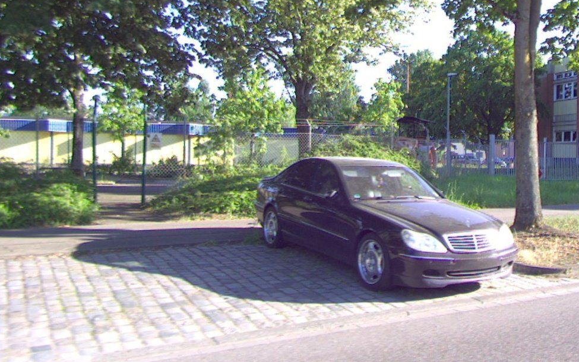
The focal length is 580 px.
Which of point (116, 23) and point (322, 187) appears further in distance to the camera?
point (116, 23)

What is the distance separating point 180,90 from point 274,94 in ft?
88.8

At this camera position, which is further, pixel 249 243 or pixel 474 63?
pixel 474 63

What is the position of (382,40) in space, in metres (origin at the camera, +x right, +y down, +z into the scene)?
(2.97, -4.30, 18.17)

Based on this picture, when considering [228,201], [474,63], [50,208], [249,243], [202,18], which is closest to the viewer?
[249,243]

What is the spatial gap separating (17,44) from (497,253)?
36.3 ft

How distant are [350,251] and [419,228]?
3.20 ft

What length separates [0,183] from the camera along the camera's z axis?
39.6ft

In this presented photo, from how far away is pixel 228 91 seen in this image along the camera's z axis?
4271 cm

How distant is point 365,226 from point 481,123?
56.6m

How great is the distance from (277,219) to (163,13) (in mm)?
9363

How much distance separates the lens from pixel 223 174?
14041mm

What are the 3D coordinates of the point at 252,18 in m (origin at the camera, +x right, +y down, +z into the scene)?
(-1.14, -4.94, 18.57)

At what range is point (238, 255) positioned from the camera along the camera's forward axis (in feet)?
27.9

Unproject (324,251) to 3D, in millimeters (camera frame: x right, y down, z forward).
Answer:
(541, 1002, 8747)

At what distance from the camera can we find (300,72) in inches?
697

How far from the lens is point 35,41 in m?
14.2

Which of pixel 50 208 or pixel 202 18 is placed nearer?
pixel 50 208

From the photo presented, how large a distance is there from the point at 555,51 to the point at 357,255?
953 centimetres

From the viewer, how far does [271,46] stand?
18.3 meters

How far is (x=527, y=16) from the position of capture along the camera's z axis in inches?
392

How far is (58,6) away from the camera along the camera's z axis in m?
13.6

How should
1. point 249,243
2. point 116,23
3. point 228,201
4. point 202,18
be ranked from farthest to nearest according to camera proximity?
point 202,18 > point 116,23 > point 228,201 > point 249,243
